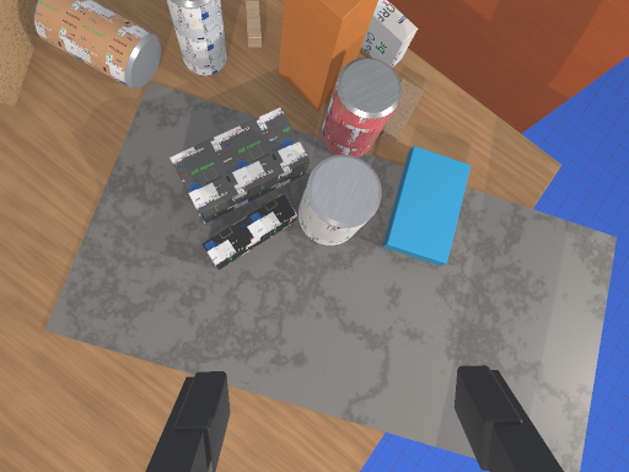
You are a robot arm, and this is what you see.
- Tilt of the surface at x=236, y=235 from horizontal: 0°
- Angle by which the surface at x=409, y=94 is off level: 0°
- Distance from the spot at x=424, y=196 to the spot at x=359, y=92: 6.2 inches
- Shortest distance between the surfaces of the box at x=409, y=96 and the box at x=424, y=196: 0.8 inches
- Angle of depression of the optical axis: 77°
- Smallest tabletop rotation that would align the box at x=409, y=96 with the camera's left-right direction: 61°
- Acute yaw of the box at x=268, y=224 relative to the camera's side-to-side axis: 34°
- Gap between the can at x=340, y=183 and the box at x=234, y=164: 0.8 inches
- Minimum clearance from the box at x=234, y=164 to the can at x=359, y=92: 1.5 inches
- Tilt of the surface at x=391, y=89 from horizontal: 1°
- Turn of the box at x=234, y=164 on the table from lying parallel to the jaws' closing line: 27°
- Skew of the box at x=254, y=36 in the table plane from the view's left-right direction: 85°
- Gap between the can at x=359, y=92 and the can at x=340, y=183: 1.5 inches
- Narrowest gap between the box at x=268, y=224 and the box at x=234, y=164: 0.7 inches
